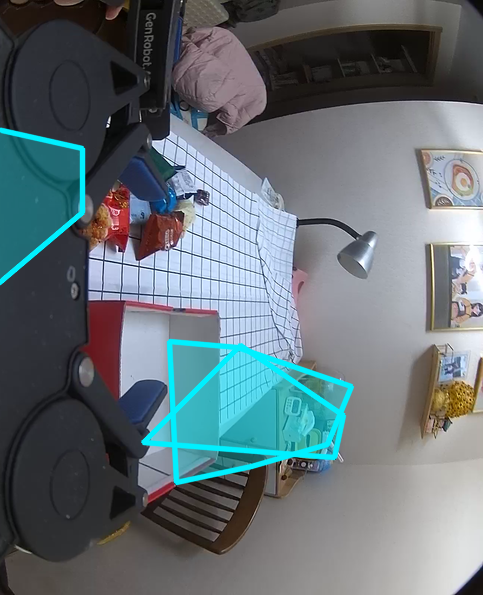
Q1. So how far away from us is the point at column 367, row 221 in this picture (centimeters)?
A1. ~112.7 centimeters

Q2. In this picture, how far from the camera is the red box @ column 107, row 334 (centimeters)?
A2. ~31.1 centimeters

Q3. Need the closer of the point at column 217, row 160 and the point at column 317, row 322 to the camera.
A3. the point at column 217, row 160

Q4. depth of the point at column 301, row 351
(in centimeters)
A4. ~112.8 centimeters

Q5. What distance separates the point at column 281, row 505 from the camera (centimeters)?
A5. ~98.6 centimeters

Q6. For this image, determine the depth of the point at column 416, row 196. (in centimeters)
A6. ~100.2 centimeters

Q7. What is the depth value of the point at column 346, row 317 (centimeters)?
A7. ~120.6 centimeters

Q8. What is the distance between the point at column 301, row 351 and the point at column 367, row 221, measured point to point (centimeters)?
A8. ~65.8 centimeters

